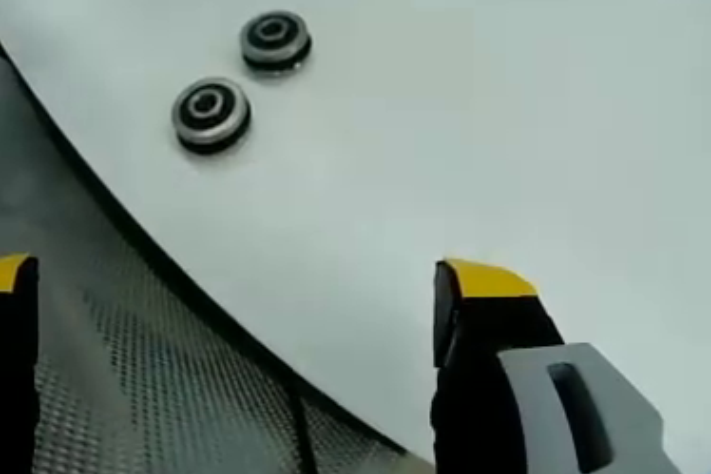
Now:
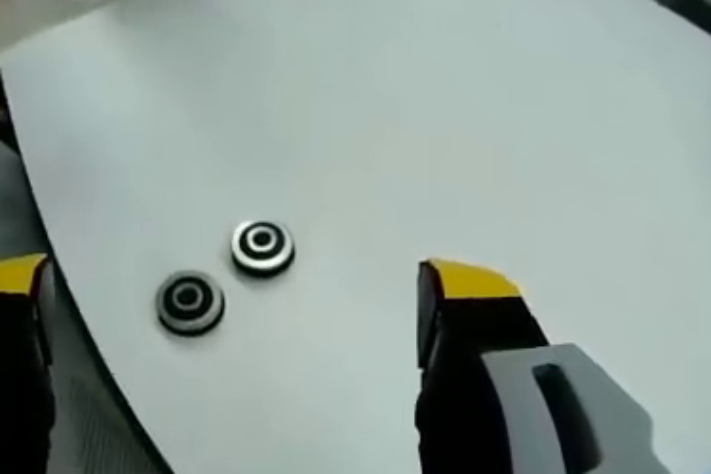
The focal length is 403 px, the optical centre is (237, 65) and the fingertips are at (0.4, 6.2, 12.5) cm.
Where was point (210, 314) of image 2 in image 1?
[233, 119]
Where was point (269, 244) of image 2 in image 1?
[280, 33]
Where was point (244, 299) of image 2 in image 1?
[264, 101]
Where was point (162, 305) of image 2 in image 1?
[179, 119]
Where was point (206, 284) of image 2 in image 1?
[224, 86]
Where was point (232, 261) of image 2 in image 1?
[245, 61]
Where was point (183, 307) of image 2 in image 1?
[202, 115]
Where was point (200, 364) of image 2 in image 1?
[227, 187]
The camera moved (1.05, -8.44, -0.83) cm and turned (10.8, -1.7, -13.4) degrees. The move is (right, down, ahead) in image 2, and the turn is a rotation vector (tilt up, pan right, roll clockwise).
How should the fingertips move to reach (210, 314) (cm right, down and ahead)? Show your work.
Match in image 1: (233, 119)
Lens distortion: too large to triangulate
Depth ≈ 20.7 cm
Right of the camera ≈ -1.6 cm
Down from the camera ≈ 14.8 cm
From the fingertips = (right, down, depth) − fingertips = (-1.6, 14.8, 20.7) − (0.4, 6.2, 12.5) = (-2.0, 8.6, 8.2) cm
Between the fingers? no
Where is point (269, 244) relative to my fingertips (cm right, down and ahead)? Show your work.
Match in image 1: (280, 33)
Lens distortion: too large to triangulate
Depth ≈ 24.3 cm
Right of the camera ≈ 2.0 cm
Down from the camera ≈ 11.6 cm
From the fingertips = (right, down, depth) − fingertips = (2.0, 11.6, 24.3) − (0.4, 6.2, 12.5) = (1.6, 5.4, 11.8) cm
Between the fingers? no
